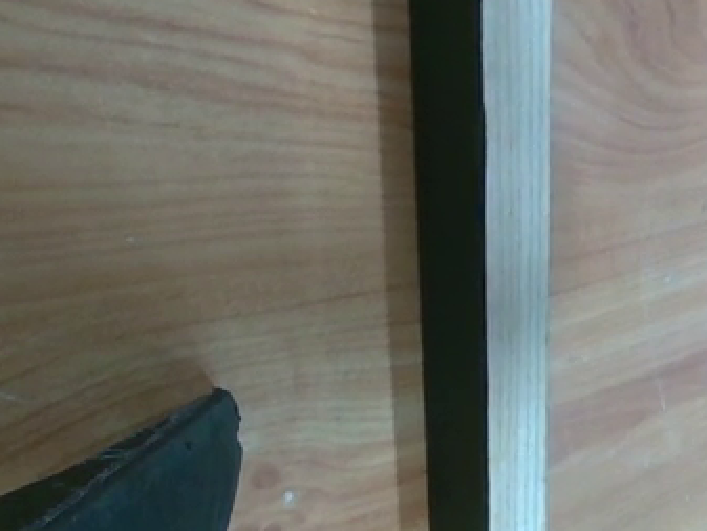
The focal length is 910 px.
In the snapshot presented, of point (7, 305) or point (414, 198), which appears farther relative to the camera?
point (414, 198)

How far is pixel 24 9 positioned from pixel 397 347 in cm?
8.4

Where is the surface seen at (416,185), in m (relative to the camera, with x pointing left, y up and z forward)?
(-0.012, 0.015, 0.167)

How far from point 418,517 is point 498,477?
19mm

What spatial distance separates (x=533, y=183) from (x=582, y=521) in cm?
8.8

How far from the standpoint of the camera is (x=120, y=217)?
14.2cm

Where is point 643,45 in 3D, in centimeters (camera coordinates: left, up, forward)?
(-6.2, 4.7, 18.9)

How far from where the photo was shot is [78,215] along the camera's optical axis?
139 millimetres

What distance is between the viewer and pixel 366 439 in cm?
17.4

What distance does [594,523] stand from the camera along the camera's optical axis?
0.216 meters

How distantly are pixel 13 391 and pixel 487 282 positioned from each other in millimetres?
84

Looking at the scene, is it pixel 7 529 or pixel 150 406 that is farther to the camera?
pixel 150 406

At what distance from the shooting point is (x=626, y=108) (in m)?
0.190

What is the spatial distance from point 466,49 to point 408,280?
0.142ft

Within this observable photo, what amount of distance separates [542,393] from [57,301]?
0.101 metres

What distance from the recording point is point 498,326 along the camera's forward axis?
17.8cm

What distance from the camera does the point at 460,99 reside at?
0.164 meters

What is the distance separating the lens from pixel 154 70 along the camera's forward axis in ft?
0.458

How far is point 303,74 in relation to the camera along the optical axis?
0.496 feet

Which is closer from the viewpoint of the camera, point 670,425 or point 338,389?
point 338,389

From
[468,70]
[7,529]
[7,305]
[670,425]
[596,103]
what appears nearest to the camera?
[7,529]

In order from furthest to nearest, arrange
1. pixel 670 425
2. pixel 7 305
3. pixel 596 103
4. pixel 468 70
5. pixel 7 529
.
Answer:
pixel 670 425 → pixel 596 103 → pixel 468 70 → pixel 7 305 → pixel 7 529

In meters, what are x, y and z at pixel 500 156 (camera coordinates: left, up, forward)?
(-0.028, 0.021, 0.170)
